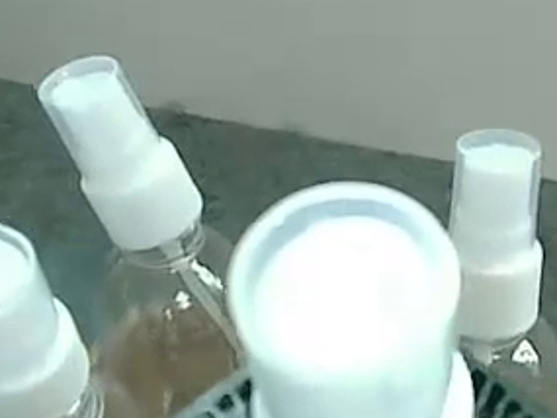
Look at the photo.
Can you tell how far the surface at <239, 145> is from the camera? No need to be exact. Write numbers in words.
Forty-three centimetres
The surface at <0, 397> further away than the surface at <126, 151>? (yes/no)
No
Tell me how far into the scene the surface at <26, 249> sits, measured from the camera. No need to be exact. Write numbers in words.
Sixteen centimetres
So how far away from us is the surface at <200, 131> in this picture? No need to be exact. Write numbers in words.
Forty-four centimetres
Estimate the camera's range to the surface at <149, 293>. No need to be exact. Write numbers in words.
Twenty-two centimetres
